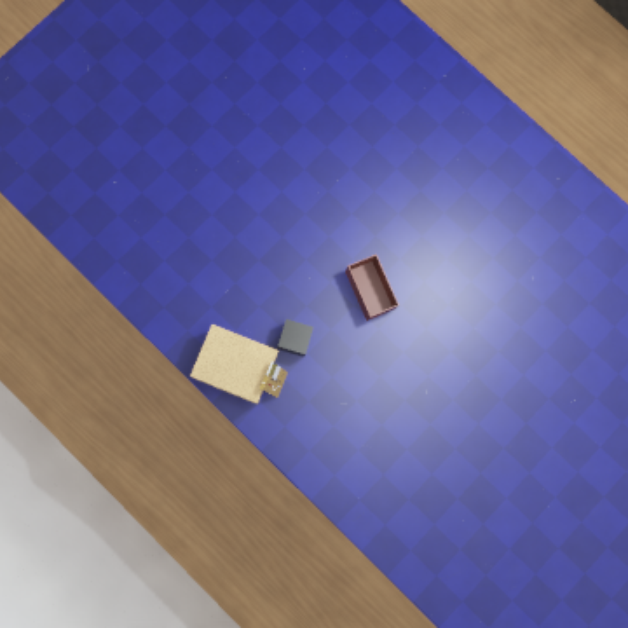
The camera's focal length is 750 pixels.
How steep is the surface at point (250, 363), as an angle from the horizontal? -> ~0 degrees
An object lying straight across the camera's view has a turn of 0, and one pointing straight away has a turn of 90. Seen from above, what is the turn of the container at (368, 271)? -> ~67 degrees
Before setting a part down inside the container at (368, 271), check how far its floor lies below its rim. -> ~1.6in
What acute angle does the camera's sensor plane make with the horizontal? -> ~9 degrees
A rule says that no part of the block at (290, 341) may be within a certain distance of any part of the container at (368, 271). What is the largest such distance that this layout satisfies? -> ~3.2in
